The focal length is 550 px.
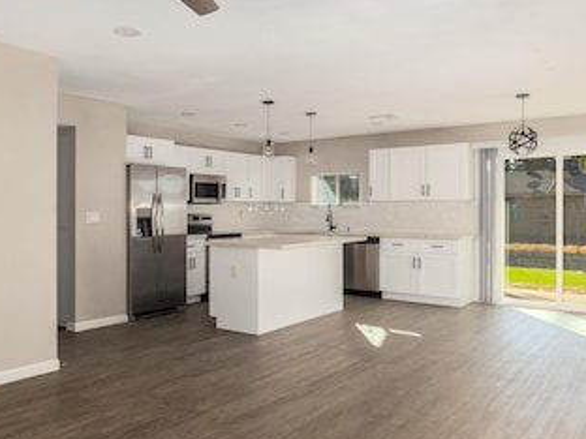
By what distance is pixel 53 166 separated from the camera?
433 centimetres

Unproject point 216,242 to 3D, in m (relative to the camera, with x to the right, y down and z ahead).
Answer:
(-0.88, 0.26, 6.12)

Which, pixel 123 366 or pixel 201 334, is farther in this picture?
pixel 201 334

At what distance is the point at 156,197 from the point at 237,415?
368cm

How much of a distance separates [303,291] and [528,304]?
3369 mm

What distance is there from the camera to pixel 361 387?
4.29 m

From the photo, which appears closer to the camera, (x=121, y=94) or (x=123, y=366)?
(x=123, y=366)

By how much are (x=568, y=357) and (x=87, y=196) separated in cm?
498

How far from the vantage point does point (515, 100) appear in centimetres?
646

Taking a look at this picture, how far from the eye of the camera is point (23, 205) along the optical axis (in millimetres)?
4137

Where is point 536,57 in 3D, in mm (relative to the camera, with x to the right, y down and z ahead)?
(1895, -1302, 4671)

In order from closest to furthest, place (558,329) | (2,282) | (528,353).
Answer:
1. (2,282)
2. (528,353)
3. (558,329)

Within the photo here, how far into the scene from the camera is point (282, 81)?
526 cm

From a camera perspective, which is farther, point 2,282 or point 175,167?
point 175,167

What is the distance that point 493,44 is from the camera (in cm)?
428

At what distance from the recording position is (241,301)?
234 inches

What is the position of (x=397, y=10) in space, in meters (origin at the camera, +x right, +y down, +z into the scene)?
(0.62, -1.30, 3.48)

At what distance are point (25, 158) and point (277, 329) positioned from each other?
3236 millimetres

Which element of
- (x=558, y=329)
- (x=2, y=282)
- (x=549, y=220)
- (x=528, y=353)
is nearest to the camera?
(x=2, y=282)

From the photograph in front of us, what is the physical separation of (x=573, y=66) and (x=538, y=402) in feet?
9.17

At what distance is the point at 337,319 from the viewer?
6.77 m

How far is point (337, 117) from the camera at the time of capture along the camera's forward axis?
24.2ft

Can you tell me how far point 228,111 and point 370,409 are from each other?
165 inches
